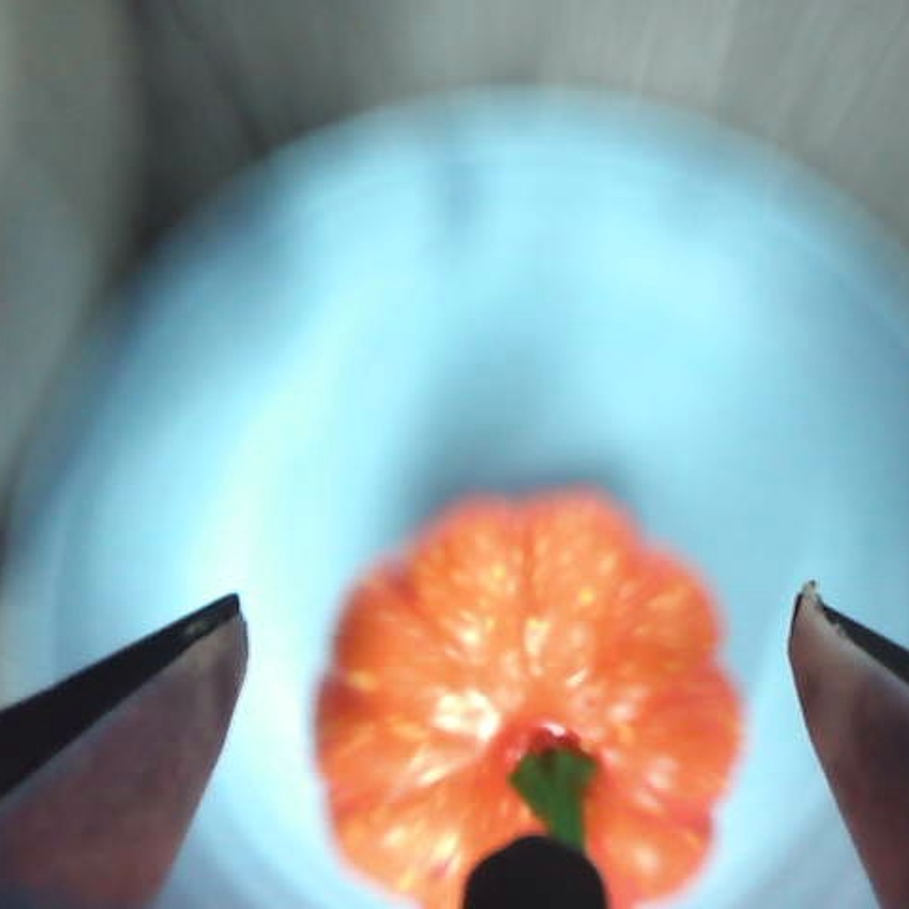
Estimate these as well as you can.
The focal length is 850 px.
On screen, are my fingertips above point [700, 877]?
Yes.
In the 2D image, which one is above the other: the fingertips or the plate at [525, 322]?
In the 2D image, the plate at [525, 322] is above the fingertips.
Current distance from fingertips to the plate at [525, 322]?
I estimate 8.3 cm.
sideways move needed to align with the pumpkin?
Should be 0.2 cm to the right.
